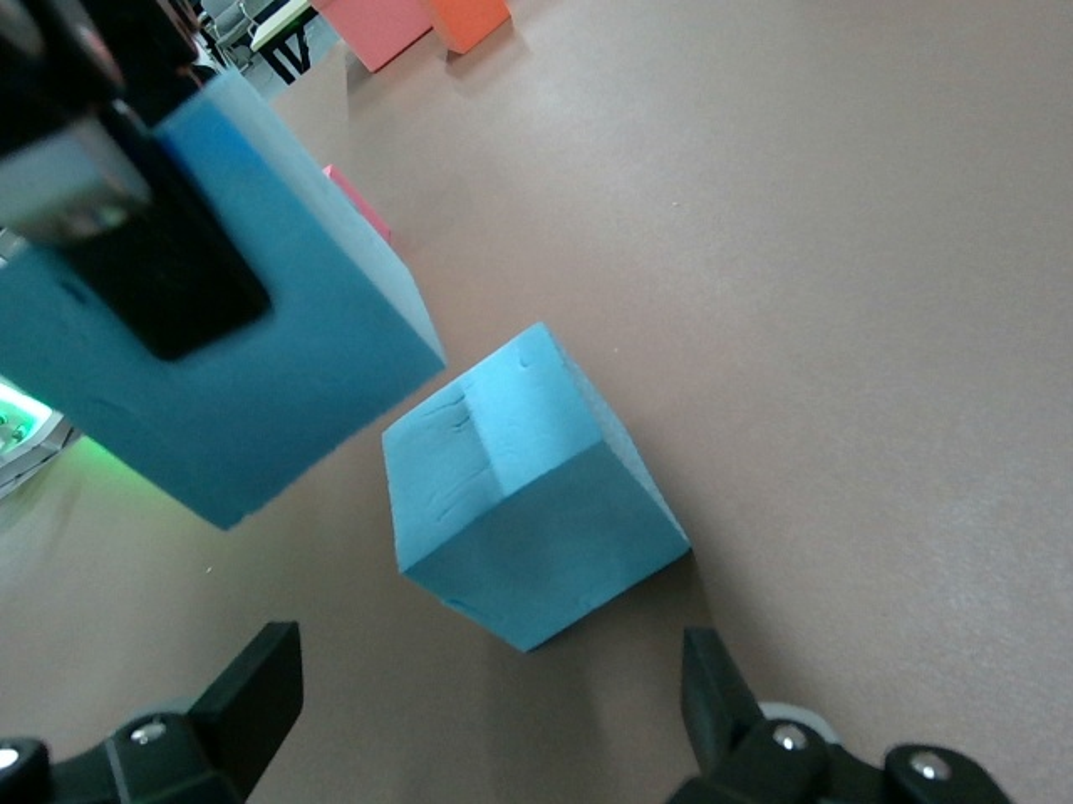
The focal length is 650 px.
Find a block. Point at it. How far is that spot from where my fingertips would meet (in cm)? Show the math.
Where the fingertips would meet: at (497, 640), depth ≈ 16.4 cm
Block: at (530, 515), depth ≈ 16.3 cm
Forward = object depth - fingertip depth = 16.3 - 16.4 = -0.1 cm
Right of the fingertips ≈ 0.8 cm
Down from the fingertips ≈ -3.2 cm
Distance = √(forward² + right² + down²) = √((-0.1)² + 0.8² + (-3.2)²) = 3.3 cm
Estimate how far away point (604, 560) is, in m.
0.182
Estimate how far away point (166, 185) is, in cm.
11.1
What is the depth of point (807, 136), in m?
0.286
